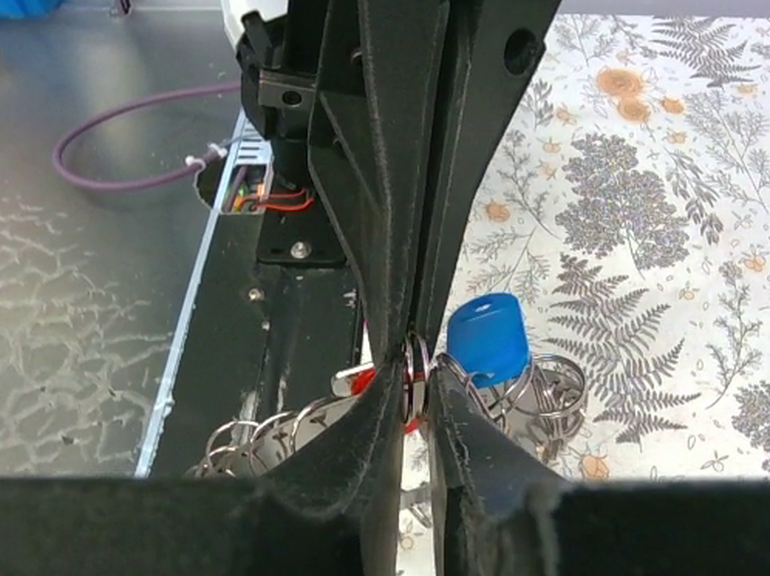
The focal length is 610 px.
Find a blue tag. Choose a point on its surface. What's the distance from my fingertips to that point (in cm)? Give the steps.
Where the fingertips would meet: pixel (415, 380), depth ≈ 14.9 cm
Blue tag: pixel (486, 329), depth ≈ 15.6 cm
Forward = object depth - fingertip depth = 15.6 - 14.9 = 0.7 cm
Right of the fingertips ≈ 1.8 cm
Down from the fingertips ≈ -1.2 cm
Distance = sqrt(forward^2 + right^2 + down^2) = sqrt(0.7^2 + 1.8^2 + (-1.2)^2) = 2.3 cm
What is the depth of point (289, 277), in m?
0.465
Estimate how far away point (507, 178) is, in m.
0.522
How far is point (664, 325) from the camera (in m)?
0.439
